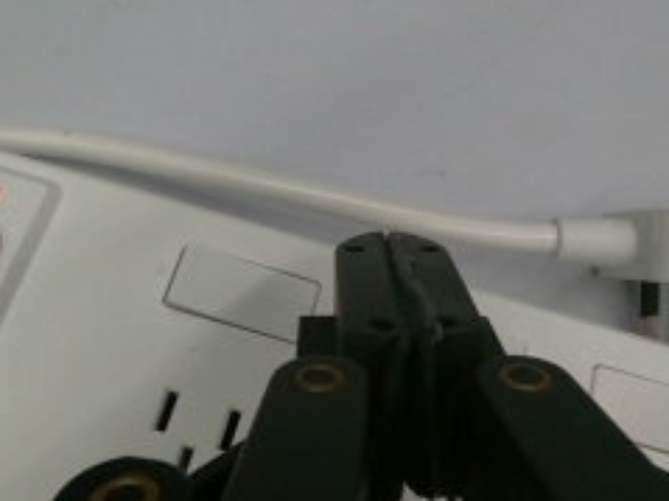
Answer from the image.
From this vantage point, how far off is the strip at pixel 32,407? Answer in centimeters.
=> 11.5 centimeters
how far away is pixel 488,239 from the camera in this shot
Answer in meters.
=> 0.139 meters
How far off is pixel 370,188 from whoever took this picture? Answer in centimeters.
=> 16.4 centimeters
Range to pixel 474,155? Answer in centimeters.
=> 16.9 centimeters
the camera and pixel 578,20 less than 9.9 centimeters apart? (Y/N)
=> N
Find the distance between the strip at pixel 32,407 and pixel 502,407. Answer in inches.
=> 3.6 inches
